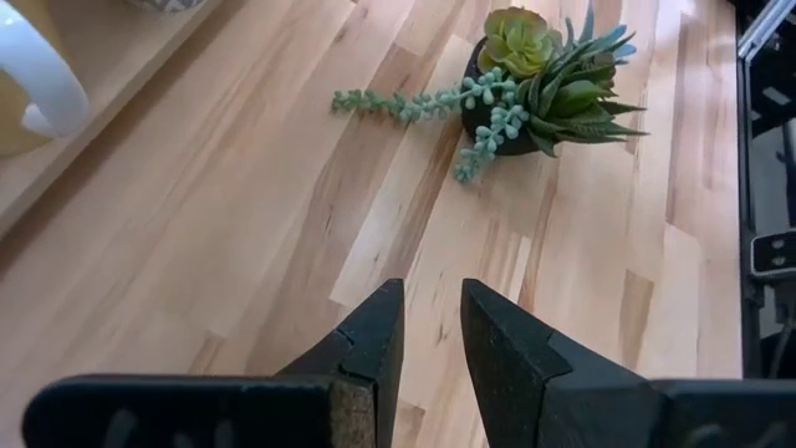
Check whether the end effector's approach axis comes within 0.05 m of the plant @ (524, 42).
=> no
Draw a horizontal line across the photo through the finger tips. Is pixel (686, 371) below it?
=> Yes.
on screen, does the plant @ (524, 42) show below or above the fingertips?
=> The plant @ (524, 42) appears above the fingertips in the photo.
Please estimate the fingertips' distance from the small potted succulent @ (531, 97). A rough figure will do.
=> It's 0.21 m.
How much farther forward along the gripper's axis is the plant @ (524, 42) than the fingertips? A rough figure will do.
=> About 0.23 m.
